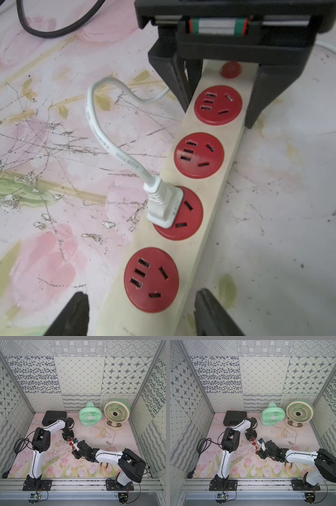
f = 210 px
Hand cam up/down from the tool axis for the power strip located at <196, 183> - Up.
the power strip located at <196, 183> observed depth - 6.3 in.
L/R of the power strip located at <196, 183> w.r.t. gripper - Right.
